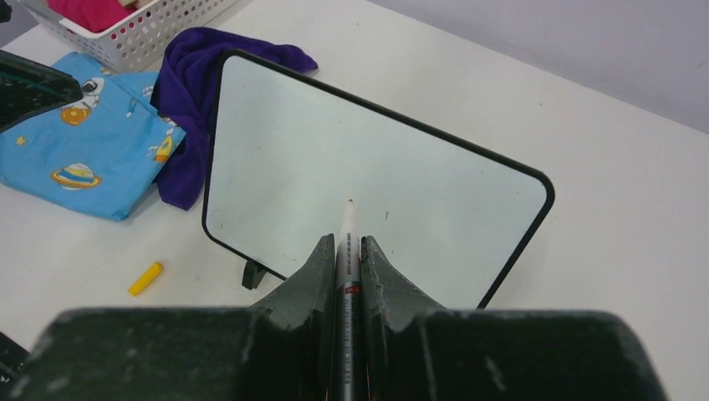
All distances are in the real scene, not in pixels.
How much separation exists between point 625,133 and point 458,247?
0.433m

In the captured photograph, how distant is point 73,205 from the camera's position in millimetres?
426

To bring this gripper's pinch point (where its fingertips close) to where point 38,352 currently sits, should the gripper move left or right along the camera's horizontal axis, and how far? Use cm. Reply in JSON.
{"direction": "left", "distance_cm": 2.7}

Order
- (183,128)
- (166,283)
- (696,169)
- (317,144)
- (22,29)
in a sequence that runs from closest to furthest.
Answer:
(317,144), (166,283), (183,128), (696,169), (22,29)

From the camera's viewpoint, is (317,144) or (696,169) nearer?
(317,144)

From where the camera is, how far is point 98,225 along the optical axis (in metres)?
0.428

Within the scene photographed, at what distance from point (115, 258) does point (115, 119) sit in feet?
0.599

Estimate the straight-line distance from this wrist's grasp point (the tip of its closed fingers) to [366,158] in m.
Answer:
0.160

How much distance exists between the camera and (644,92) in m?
0.566

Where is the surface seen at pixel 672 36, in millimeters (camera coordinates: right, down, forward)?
(441, -228, 495)

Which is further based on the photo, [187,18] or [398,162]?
[187,18]

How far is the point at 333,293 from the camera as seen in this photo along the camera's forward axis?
4.27 inches

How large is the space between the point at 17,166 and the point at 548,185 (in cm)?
58.2

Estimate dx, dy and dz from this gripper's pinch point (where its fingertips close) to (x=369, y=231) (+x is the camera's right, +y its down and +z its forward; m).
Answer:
(0.017, 0.010, 0.175)

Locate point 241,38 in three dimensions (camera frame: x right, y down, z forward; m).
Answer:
(-0.179, -0.262, 0.576)

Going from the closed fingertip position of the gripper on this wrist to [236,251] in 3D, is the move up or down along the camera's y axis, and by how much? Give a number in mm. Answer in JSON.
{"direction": "down", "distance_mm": 39}

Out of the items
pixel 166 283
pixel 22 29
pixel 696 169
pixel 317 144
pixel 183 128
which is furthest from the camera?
pixel 22 29

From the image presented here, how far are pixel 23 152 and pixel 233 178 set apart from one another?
30.8cm

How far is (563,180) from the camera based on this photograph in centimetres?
49.7

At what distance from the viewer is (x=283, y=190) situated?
0.344 meters

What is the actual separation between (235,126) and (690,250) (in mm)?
568

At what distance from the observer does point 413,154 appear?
283mm

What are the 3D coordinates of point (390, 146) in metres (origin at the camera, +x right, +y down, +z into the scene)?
(0.030, -0.044, 0.288)

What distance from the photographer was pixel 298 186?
0.335 m

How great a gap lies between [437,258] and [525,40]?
47.5cm

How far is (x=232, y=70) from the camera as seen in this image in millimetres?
317

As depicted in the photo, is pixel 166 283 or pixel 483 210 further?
pixel 166 283
